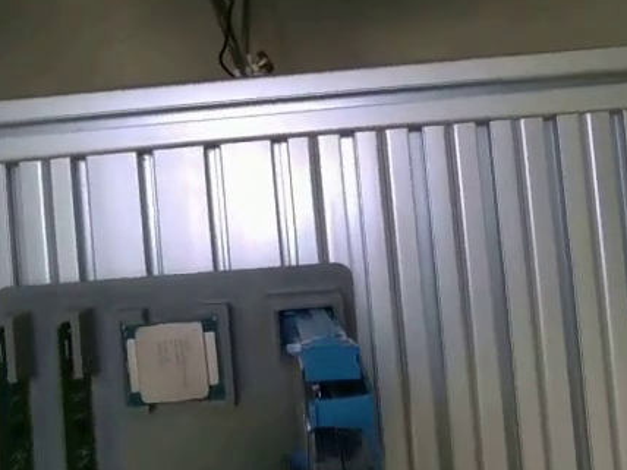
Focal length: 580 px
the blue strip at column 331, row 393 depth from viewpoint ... 0.176 m.
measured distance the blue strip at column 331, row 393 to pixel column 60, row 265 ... 0.217 m.
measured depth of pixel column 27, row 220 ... 0.328 m.
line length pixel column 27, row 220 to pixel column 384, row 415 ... 0.236 m.
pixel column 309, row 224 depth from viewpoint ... 0.335 m.
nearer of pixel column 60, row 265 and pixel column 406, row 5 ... Pixel column 60, row 265.
